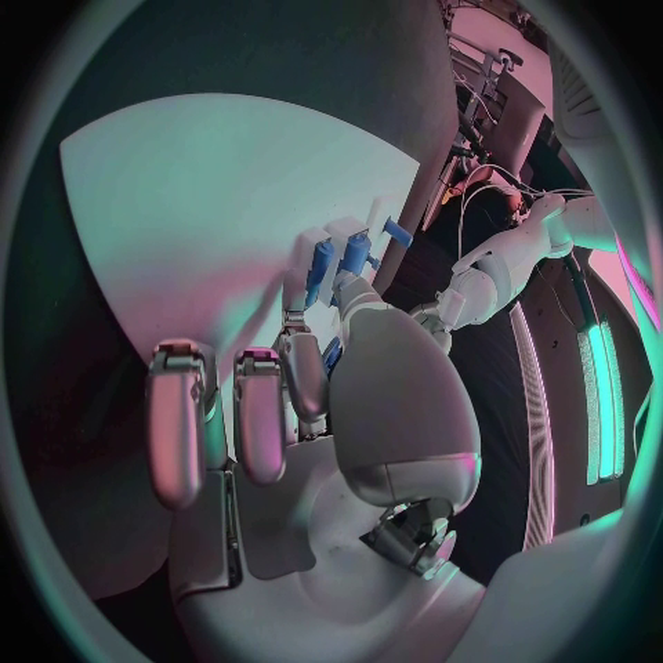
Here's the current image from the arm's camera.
Out of the spot at pixel (283,170) and the spot at pixel (293,232), which one is the farther away? The spot at pixel (293,232).
So how far is the spot at pixel (474,347) from the spot at pixel (293,232)? 1970mm.
How far does the spot at pixel (229,347) lie from the point of view of this shot? 118mm.
